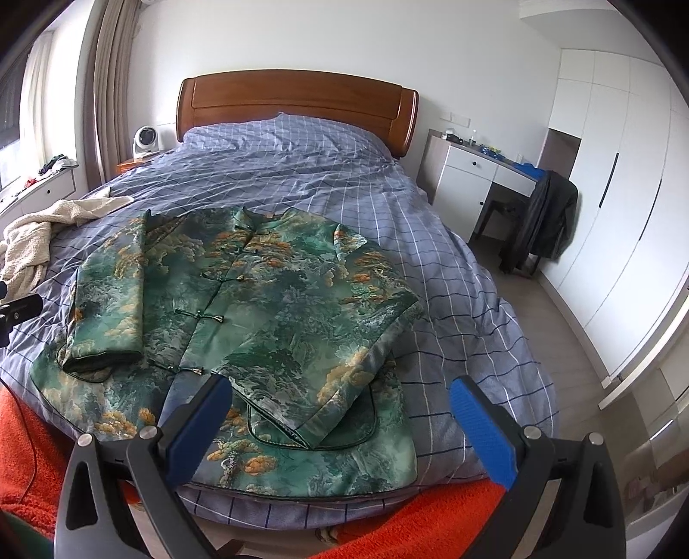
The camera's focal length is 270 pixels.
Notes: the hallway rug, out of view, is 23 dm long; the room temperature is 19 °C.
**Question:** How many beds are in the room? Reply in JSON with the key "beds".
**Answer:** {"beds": 1}

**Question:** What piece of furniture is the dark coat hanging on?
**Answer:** A chair

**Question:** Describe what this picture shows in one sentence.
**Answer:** A green patterned jacket is laid out on a bed with checked bedding in a bedroom, with a gripper's dark jaws with blue pads in the foreground.

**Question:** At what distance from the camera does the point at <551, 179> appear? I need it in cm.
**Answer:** ~123 centimeters

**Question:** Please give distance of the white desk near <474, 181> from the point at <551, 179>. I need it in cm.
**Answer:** ~59 centimeters

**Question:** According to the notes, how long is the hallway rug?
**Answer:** 23 dm

